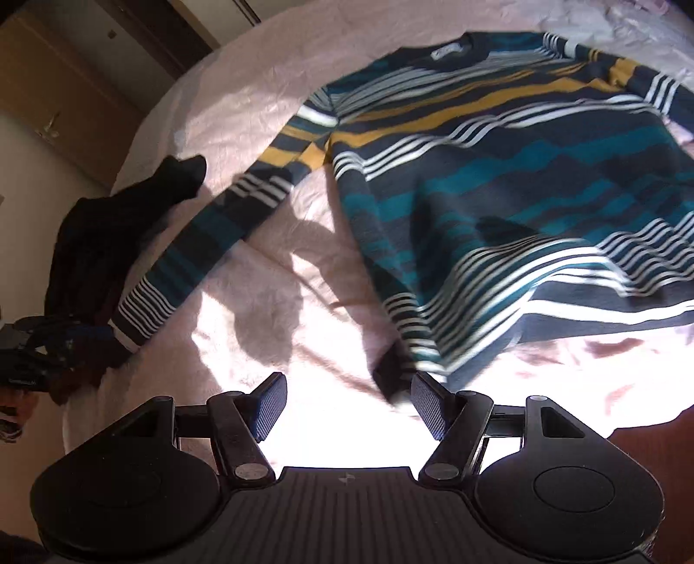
the striped knit sweater at <499, 174> camera distance (cm): 24
depth reading for the surface at <401, 518> (cm): 4
the pink bedspread at <278, 313> camera depth (cm): 28
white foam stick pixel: not in view
true distance the surface at <333, 126> to the surface at <231, 75> (cm): 47
